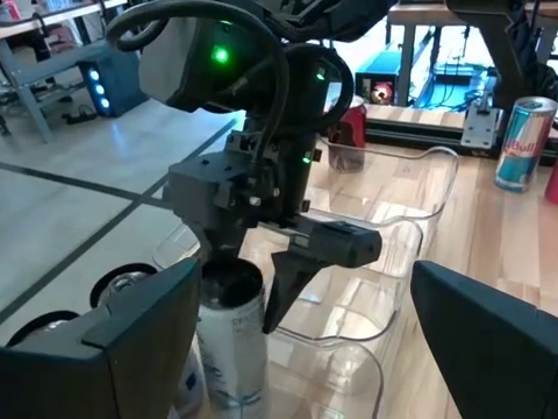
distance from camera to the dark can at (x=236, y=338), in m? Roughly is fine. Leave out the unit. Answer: 0.28
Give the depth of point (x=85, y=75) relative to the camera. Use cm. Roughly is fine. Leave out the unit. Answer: 319
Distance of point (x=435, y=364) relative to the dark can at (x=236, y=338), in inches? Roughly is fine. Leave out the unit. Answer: 9
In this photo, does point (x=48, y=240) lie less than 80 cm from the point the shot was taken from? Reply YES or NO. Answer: NO
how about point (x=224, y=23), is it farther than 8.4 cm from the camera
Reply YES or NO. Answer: YES
